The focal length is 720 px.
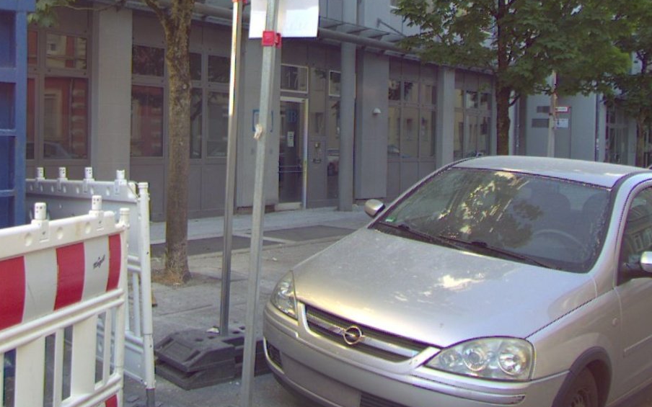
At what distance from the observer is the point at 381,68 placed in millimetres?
17150

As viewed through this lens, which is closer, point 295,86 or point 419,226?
point 419,226

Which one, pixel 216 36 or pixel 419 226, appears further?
pixel 216 36

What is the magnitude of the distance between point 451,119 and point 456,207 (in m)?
15.9

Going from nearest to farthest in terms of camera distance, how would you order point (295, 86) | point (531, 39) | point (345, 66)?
1. point (531, 39)
2. point (345, 66)
3. point (295, 86)

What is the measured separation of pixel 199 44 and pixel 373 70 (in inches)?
215

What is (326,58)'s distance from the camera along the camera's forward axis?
51.6 feet

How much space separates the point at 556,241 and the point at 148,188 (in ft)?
7.27

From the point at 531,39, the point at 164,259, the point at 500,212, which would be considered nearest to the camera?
the point at 500,212

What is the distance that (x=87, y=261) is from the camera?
764cm

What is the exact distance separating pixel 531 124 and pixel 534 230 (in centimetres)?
2412

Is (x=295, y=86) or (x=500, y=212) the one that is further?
(x=295, y=86)

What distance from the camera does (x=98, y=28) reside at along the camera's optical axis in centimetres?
1064

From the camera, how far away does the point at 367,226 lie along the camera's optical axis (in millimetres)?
4592

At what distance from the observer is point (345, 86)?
15046 mm

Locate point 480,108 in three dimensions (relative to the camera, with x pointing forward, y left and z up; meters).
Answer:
(21.70, -4.31, 2.66)

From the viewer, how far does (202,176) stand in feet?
42.3

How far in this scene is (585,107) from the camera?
30457mm

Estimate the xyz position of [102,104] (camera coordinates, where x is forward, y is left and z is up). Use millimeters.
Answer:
(10772, 3486, 1486)

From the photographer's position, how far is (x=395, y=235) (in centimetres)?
436

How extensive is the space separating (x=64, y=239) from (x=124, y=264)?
2150 millimetres

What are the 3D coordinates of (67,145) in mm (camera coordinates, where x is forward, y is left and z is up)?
(10437, 3924, 829)

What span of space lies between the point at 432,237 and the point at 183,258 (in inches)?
174
